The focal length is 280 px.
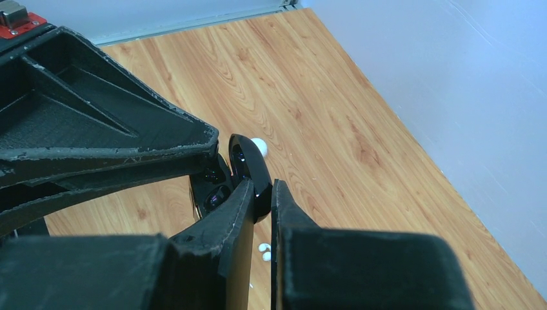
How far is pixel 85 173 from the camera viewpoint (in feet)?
0.392

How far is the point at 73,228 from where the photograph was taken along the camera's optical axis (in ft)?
1.281

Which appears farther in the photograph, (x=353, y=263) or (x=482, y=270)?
(x=482, y=270)

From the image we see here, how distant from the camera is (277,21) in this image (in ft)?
2.326

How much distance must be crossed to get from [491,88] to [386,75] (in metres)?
0.218

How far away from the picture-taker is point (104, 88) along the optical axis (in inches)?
4.96

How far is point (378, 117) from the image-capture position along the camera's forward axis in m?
0.650

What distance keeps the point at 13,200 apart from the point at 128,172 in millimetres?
41

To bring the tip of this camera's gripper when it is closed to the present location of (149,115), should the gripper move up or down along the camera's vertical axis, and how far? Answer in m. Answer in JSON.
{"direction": "up", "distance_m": 0.035}

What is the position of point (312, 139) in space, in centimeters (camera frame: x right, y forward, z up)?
(8.6, 57.1, 2.8)

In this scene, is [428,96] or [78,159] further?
[428,96]

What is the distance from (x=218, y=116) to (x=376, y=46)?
16.19 inches

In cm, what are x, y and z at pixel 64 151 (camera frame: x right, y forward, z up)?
(-7.3, 9.7, 0.1)

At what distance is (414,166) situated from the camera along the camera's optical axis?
612mm

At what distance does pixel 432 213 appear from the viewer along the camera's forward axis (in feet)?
1.862

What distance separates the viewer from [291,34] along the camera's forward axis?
700 millimetres

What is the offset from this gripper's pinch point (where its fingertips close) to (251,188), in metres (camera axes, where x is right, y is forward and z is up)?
(-0.003, -0.017, 0.001)

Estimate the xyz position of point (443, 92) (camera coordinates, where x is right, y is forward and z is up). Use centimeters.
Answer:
(35.3, 56.1, 12.5)

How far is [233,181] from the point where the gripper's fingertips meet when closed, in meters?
0.014

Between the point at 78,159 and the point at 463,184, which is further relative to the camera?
the point at 463,184

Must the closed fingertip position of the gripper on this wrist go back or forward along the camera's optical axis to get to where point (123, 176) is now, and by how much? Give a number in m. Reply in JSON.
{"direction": "back", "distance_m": 0.022}

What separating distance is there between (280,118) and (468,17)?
378 mm

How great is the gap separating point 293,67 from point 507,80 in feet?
1.320

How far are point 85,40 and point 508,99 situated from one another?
611 mm

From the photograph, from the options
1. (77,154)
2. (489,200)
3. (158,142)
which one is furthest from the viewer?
(489,200)

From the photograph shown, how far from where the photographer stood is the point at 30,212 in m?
0.114

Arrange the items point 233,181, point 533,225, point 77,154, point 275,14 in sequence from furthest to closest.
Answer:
1. point 275,14
2. point 533,225
3. point 233,181
4. point 77,154
